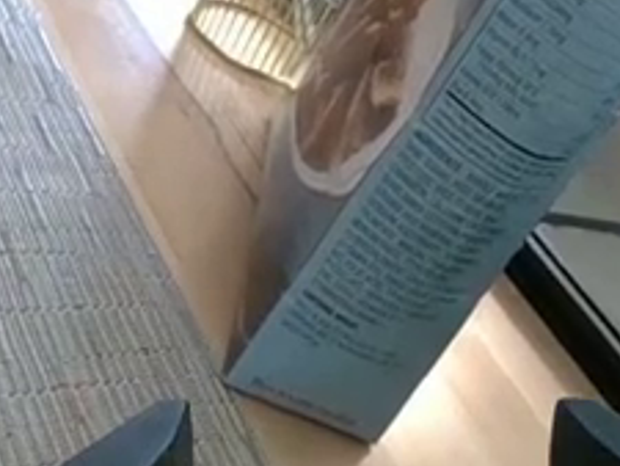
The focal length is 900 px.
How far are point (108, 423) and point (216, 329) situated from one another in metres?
0.06

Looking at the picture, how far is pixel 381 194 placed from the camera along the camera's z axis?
0.779 feet

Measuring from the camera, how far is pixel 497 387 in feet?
1.17

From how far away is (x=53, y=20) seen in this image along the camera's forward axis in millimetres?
407

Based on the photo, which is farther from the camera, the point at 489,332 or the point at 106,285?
the point at 489,332

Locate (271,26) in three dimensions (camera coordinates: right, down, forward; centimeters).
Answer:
(-2.2, -11.6, 52.0)

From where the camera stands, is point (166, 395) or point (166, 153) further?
point (166, 153)

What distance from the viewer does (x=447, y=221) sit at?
238mm

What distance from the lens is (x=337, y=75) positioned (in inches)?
11.80

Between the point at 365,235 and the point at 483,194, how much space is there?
0.03m

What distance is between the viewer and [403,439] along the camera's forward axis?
302mm

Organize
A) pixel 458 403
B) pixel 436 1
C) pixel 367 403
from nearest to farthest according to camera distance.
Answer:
pixel 436 1
pixel 367 403
pixel 458 403

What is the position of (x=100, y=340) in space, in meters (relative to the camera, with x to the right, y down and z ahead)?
(-0.063, 0.033, 0.269)

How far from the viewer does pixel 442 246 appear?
243 mm

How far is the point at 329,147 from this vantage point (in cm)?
27.8

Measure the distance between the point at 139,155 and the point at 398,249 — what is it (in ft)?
0.49

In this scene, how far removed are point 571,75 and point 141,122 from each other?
0.21 meters

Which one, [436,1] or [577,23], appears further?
[436,1]

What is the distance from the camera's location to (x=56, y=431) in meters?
0.23

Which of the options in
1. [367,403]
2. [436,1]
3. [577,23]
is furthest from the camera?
[367,403]

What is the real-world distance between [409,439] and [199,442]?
0.269ft

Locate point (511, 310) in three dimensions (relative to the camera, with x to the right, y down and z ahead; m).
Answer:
(0.092, 0.036, 0.409)
